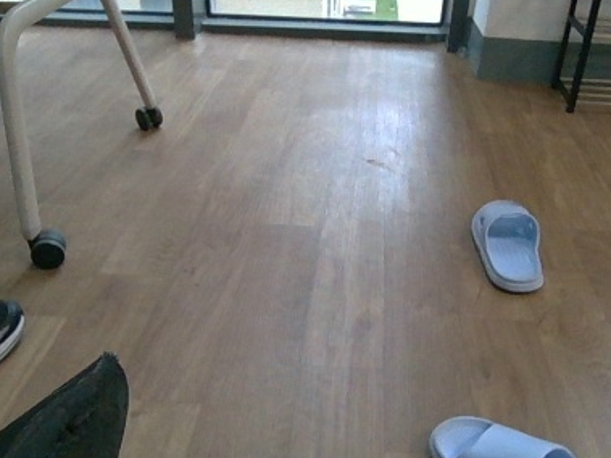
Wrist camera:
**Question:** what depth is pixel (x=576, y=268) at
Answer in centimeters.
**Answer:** around 97.7 centimeters

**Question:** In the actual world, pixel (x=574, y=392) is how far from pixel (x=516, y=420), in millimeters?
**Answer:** around 89 millimeters

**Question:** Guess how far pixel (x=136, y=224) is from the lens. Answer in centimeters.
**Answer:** around 108.5 centimeters

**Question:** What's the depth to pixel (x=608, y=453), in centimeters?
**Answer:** around 67.9 centimeters

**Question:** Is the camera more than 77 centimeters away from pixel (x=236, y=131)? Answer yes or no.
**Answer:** yes

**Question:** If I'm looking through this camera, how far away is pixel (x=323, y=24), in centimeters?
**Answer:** around 214.9 centimeters

